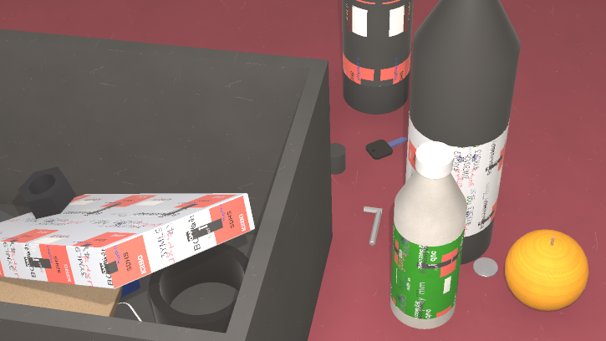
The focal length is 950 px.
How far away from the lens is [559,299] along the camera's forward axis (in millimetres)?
836

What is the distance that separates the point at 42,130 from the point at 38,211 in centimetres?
12.7

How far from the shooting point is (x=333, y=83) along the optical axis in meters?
1.124

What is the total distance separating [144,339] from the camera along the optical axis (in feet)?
1.958

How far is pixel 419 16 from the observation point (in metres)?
1.217

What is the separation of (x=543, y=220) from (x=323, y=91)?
0.987 feet

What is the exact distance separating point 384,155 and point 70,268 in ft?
1.439

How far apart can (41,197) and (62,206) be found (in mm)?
20

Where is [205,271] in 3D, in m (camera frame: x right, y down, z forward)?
(-0.092, 0.095, 0.897)

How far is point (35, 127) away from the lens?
0.906 metres

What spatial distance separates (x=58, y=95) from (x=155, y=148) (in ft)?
0.326

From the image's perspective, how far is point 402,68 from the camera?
1.051 meters

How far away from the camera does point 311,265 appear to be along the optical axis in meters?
0.830

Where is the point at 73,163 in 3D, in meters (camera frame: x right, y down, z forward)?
(-0.224, -0.007, 0.930)

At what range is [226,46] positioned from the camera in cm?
118.6

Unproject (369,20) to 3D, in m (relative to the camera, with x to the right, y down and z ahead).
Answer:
(0.069, -0.156, 0.995)

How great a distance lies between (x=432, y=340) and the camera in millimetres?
854
